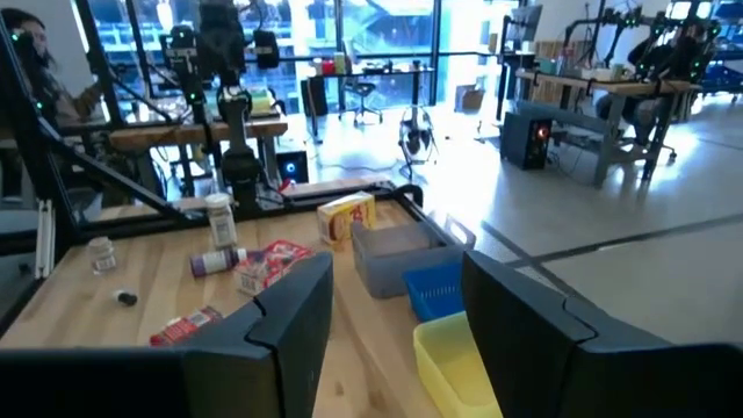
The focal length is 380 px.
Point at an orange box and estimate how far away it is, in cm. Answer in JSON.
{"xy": [352, 209], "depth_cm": 77.1}
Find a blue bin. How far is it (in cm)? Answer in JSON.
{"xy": [434, 288], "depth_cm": 60.5}
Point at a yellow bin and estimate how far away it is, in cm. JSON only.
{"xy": [445, 336], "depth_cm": 48.2}
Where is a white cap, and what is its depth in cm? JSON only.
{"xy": [217, 201], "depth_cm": 72.3}
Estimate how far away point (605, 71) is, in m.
3.07
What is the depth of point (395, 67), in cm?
426.4
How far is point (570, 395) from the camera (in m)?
0.06
